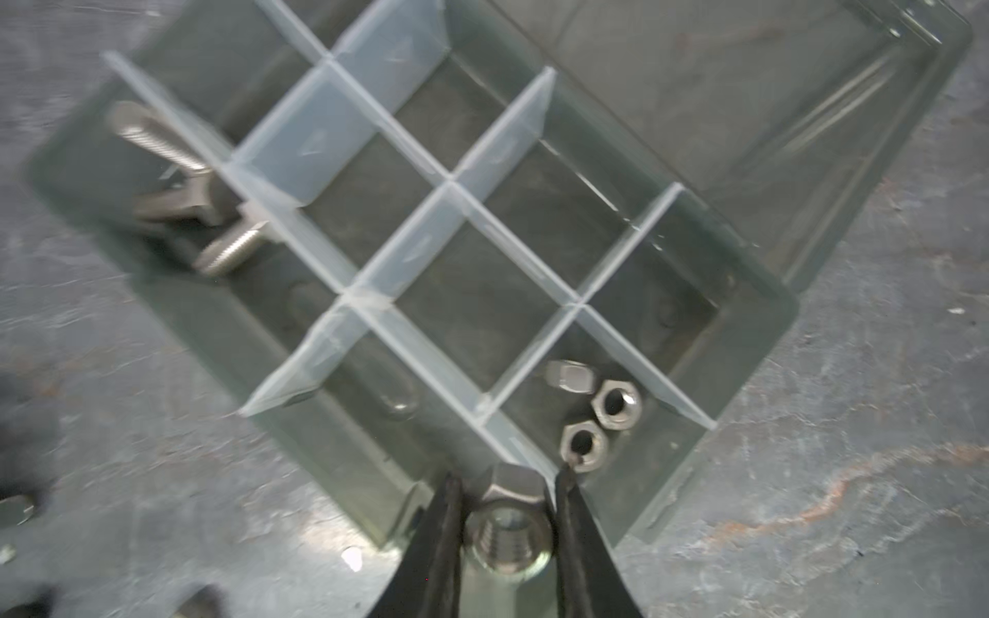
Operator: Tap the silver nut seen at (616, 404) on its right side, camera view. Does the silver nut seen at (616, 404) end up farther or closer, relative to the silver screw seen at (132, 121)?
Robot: closer
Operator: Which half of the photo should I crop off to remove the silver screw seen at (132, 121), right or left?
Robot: left
